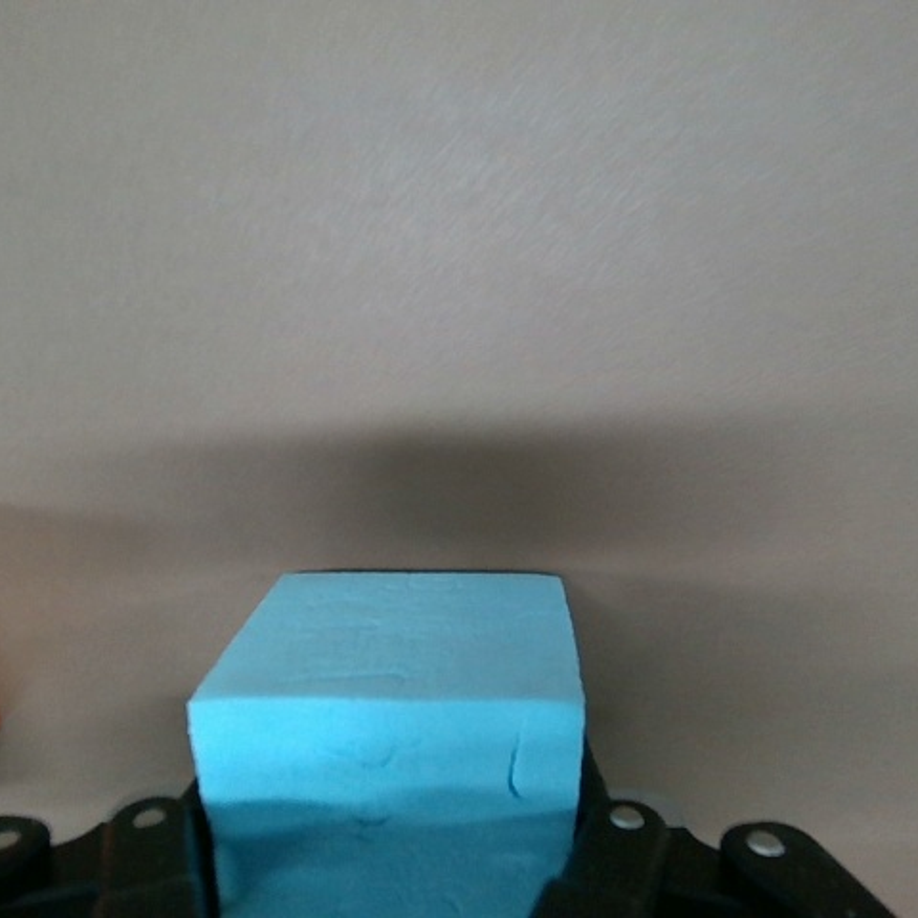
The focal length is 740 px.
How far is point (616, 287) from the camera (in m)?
0.15
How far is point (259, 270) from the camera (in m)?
0.16
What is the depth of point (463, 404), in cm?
16.1
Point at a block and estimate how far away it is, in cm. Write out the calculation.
Position in the image: (385, 727)
Endpoints: (192, 745), (582, 745)
Size in pixels = 582 - 192 = 390 px
True size ≈ 5.8 cm
Depth = focal length · true size / size in pixels = 740 · 5.8 / 390 = 11.0 cm
